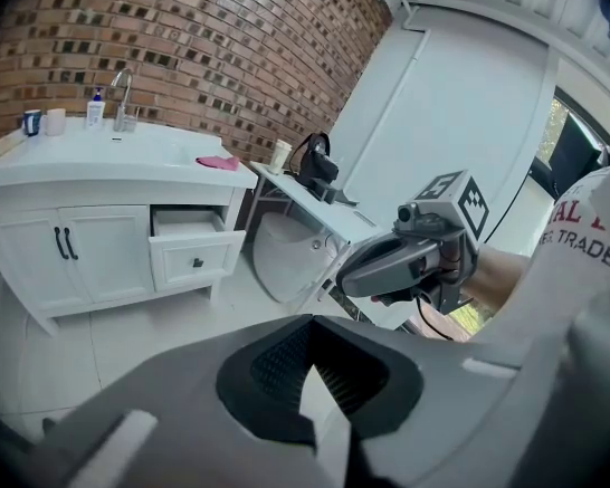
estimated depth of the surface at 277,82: 81.3 centimeters
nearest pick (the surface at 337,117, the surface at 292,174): the surface at 292,174
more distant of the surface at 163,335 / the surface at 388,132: the surface at 388,132
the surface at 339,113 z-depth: 133.3 centimeters
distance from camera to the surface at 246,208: 131.2 centimeters
